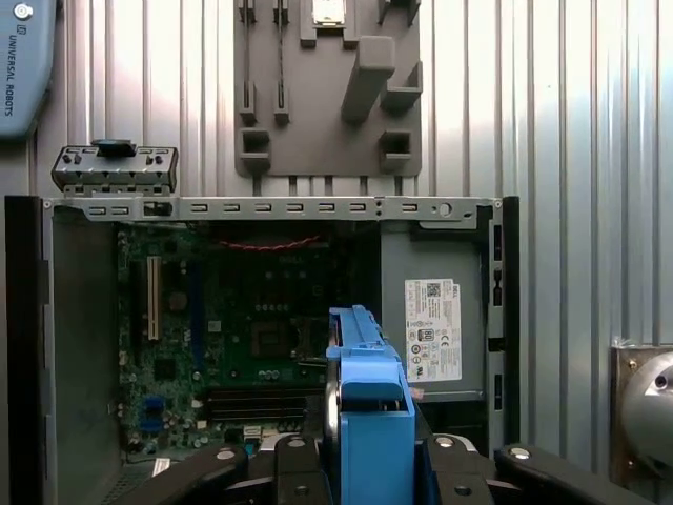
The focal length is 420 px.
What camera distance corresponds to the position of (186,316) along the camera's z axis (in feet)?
1.442

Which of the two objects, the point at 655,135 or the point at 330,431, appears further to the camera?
the point at 655,135

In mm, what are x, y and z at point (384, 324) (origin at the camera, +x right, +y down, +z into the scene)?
(36, 50, 312)

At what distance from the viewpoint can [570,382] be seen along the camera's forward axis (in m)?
0.491

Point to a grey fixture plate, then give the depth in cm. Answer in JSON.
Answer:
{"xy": [325, 95], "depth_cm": 45.9}

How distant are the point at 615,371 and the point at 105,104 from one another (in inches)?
25.99

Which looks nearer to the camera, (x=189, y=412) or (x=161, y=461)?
(x=161, y=461)

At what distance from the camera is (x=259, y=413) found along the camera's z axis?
44.1 cm

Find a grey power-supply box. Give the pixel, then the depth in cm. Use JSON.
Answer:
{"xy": [434, 326], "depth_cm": 31.5}

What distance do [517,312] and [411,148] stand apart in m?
0.205

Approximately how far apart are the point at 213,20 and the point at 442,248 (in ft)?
1.195

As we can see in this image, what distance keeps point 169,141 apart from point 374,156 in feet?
0.744

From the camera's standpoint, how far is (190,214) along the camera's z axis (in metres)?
0.286

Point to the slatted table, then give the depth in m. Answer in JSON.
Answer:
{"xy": [569, 157], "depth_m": 0.489}

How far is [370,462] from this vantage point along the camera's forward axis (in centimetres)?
11.2

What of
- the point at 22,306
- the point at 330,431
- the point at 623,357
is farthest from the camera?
the point at 623,357

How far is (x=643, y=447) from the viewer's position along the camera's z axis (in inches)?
18.50

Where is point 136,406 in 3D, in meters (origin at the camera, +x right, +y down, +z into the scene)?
(-0.211, 0.157, 0.435)

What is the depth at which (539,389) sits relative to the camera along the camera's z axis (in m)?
0.488

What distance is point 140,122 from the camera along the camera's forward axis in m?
0.452
